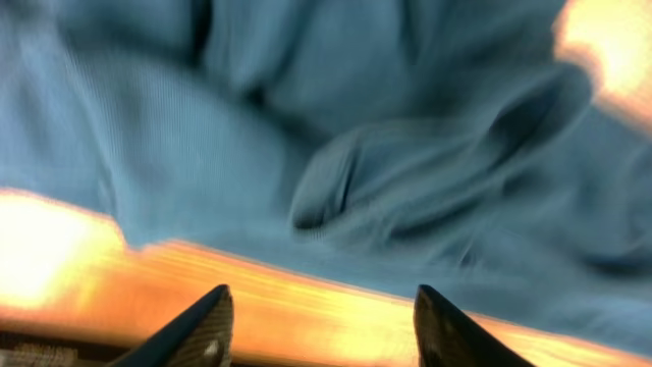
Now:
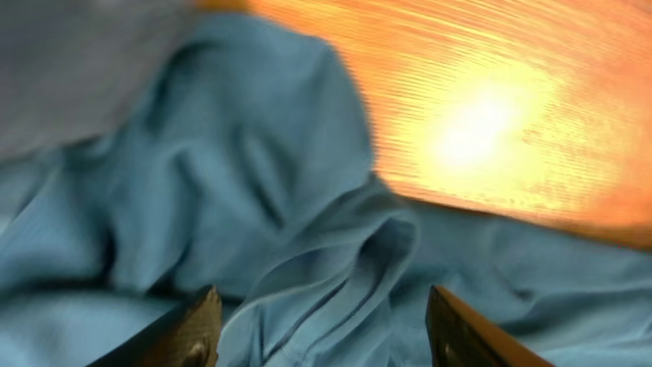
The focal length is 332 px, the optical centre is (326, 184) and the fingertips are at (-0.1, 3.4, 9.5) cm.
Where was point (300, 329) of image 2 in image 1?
[393, 189]
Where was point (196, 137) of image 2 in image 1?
out of view
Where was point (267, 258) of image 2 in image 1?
[381, 96]
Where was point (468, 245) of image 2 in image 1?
[610, 159]
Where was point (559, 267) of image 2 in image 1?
out of view
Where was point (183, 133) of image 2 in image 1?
out of view
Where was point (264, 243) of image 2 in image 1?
[387, 75]
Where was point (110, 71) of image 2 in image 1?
out of view
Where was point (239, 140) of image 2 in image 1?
out of view
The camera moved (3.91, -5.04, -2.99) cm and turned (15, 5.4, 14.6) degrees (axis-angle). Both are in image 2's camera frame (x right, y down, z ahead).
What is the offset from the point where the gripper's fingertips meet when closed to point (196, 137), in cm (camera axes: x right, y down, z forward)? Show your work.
Same point in image 1: out of view, so can't triangulate
Depth ≈ 16.5 cm
Right of the camera = (x - centre x) · depth / focal length = (196 - 326) · 16.5 / 332 = -6.5 cm
Down from the camera = (y - centre y) · depth / focal length = (137 - 184) · 16.5 / 332 = -2.3 cm
Offset = (right, down, depth) - fingertips = (-6.5, -2.3, 16.5) - (-0.1, 3.4, 9.5) = (-6.4, -5.7, 7.0) cm
Between the fingers? no
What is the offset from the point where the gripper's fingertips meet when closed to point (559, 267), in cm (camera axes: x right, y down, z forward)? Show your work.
Same point in image 1: out of view, so can't triangulate
Depth ≈ 27.1 cm
Right of the camera ≈ 19.3 cm
Down from the camera ≈ 6.9 cm
Offset = (right, down, depth) - fingertips = (19.3, 6.9, 27.1) - (-0.1, 3.4, 9.5) = (19.4, 3.5, 17.6) cm
Between the fingers? no
